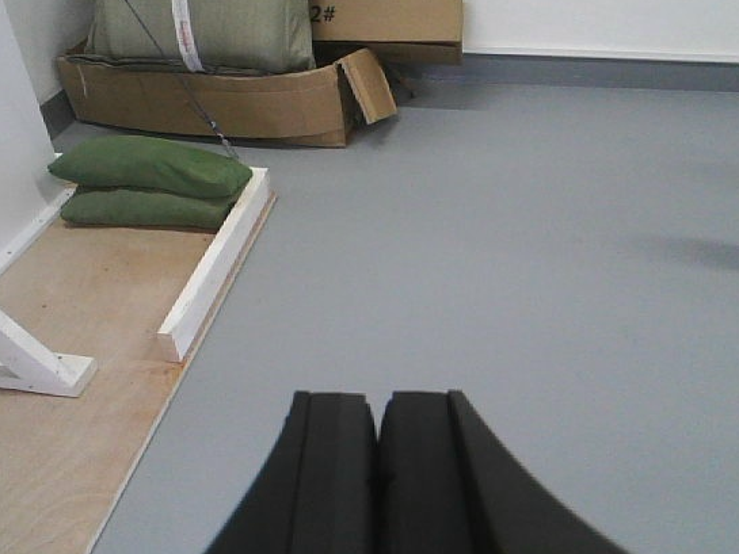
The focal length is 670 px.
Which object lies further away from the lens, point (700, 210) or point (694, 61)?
point (694, 61)

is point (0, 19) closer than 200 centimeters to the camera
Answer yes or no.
yes

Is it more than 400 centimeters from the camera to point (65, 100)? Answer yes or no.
no

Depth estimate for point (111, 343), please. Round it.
140 centimeters

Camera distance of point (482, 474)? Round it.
11 centimeters

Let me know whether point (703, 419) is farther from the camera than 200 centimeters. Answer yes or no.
no

